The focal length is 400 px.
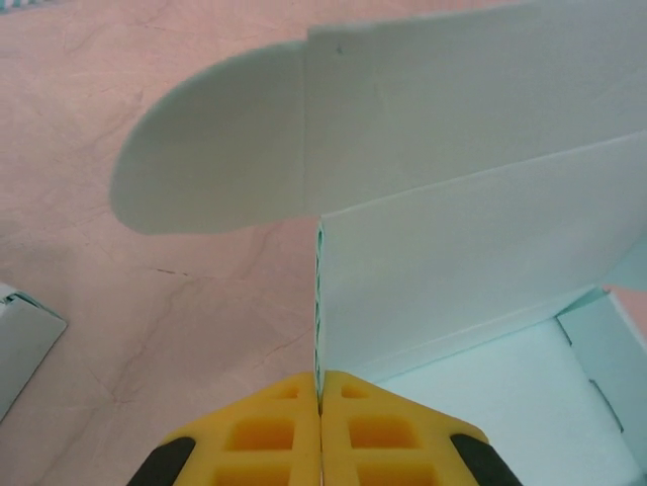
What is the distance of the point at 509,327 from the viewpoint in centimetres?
20.1

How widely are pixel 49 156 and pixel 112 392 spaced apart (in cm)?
15.6

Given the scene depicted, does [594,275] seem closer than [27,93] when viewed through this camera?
Yes

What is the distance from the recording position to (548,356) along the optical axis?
20.6cm

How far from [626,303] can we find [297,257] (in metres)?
0.192

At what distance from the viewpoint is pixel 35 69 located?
0.919 feet

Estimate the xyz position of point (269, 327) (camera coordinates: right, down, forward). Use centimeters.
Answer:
(-2.6, 4.4, 21.1)

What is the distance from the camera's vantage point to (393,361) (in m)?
0.181

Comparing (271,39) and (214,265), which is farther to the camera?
(271,39)

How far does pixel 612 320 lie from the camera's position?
7.19 inches

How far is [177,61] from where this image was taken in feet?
0.959

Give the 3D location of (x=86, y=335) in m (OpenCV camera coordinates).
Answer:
(-0.119, 0.047, 0.203)

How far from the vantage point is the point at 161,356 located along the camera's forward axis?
200 millimetres

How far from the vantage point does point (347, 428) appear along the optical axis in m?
0.066

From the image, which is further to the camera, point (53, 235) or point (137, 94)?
point (137, 94)

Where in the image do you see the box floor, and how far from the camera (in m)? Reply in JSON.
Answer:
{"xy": [505, 405], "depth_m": 0.195}

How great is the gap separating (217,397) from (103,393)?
55 millimetres

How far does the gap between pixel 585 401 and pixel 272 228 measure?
7.41 inches
